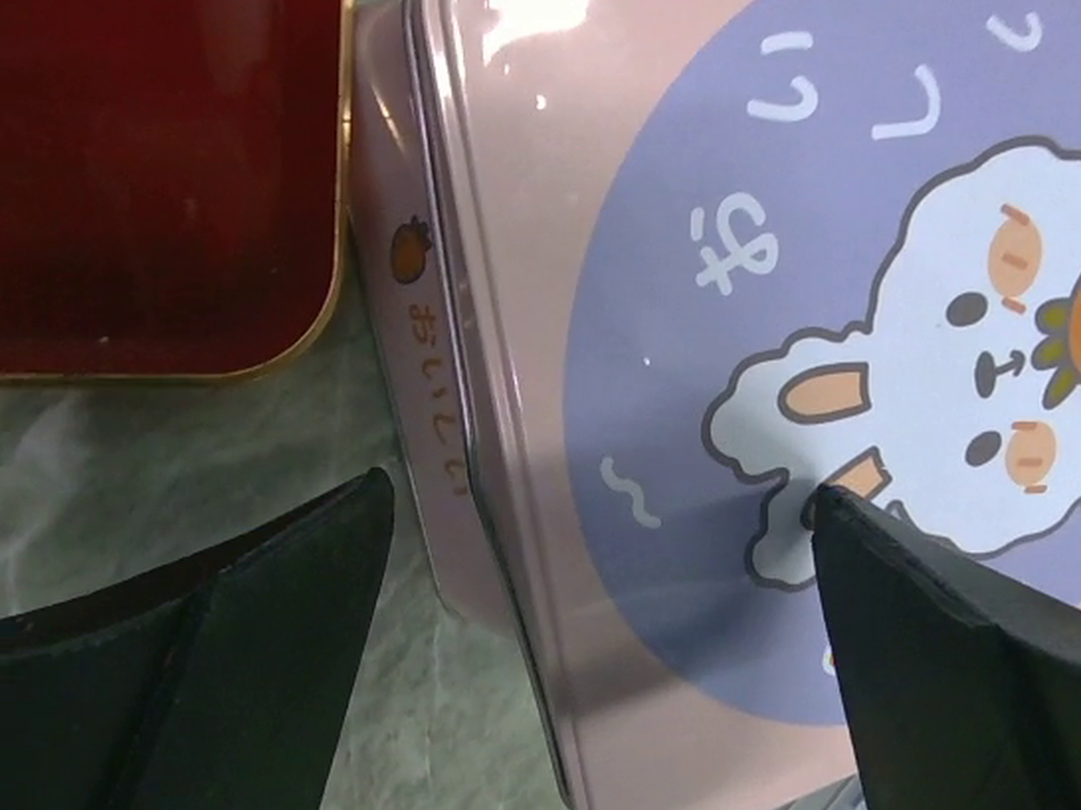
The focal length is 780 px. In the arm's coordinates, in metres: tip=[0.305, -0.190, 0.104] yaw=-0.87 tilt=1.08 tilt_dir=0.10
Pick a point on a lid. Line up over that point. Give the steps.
Lid: pixel (816, 201)
Going straight down, the gripper lands at: (600, 497)
Offset right in the image ~ 0.013 m
Offset up in the image ~ 0.053 m
Image right, in the arm's axes = (cos(yaw), sin(yaw)) = (cos(-0.87), sin(-0.87)) = (0.645, -0.764)
Image up, in the arm's axes = (-sin(yaw), cos(yaw)) = (0.764, 0.645)
Move = offset right * image right + offset up * image up = 0.013 * (0.645, -0.764) + 0.053 * (0.764, 0.645) = (0.049, 0.024) m
Goal = tip + move = (0.305, -0.190) + (0.049, 0.024) = (0.354, -0.166) m
Length of the move = sqrt(0.049**2 + 0.024**2) = 0.055 m
Lined up already (within 0.02 m)? 0.055 >= 0.02, so no
